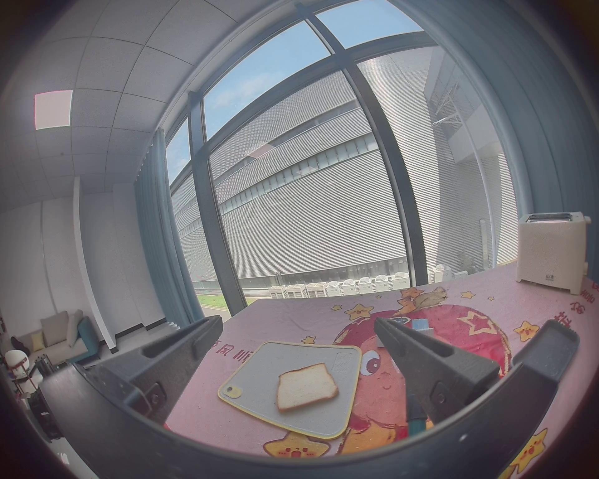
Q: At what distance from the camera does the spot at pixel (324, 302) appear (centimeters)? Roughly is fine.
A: Around 48 centimeters
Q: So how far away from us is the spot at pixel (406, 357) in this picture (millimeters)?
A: Around 62 millimeters
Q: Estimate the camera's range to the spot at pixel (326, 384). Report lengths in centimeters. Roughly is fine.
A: Around 21 centimeters
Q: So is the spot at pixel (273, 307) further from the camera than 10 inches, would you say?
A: Yes
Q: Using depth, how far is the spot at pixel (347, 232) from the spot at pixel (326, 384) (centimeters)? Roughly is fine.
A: Around 77 centimeters
